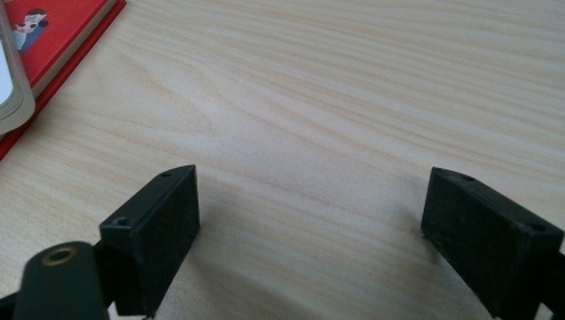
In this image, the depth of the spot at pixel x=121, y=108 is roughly 12.8 cm.
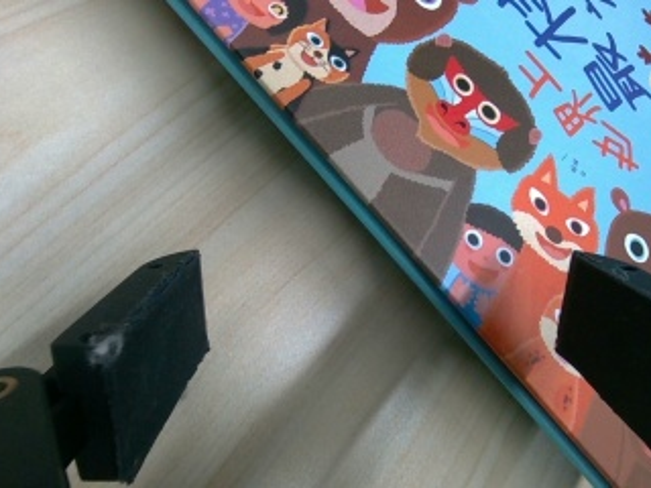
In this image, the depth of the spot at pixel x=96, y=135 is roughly 12.3 cm.
